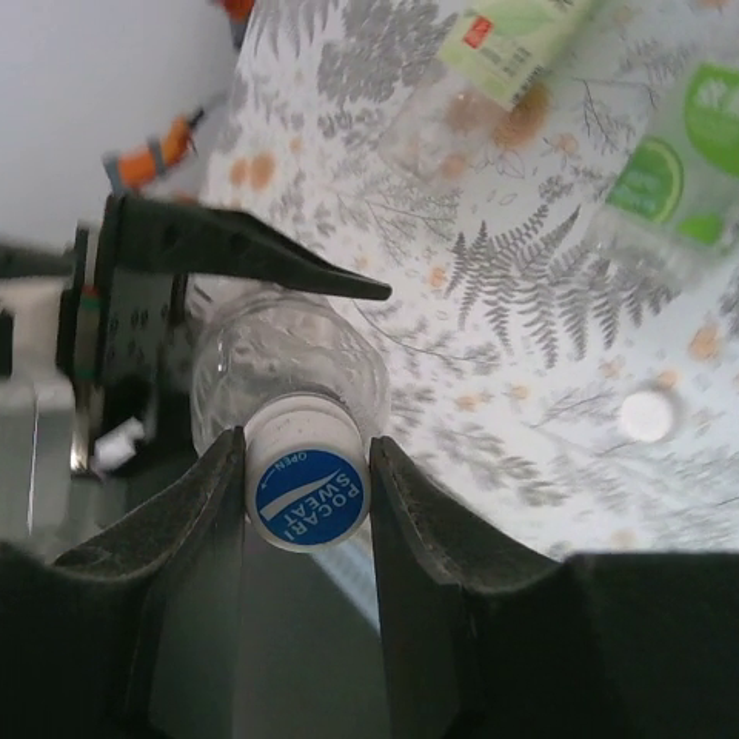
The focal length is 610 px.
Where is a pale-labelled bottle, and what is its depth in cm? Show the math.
Position in the image: (516, 39)
Edge pixels: (442, 43), (517, 102)
Span in pixels = √((517 - 442)² + (102 - 43)²) = 95 px
Physical span ≈ 6.1 cm
Distance = focal length · physical span / span in pixels = 610 · 6.1 / 95 = 39.2 cm
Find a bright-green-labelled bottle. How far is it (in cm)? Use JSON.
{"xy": [708, 147], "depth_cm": 27.5}
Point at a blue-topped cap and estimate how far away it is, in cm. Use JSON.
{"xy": [307, 496], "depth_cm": 13.6}
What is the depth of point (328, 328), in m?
0.18
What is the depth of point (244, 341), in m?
0.19
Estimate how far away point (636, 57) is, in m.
0.35
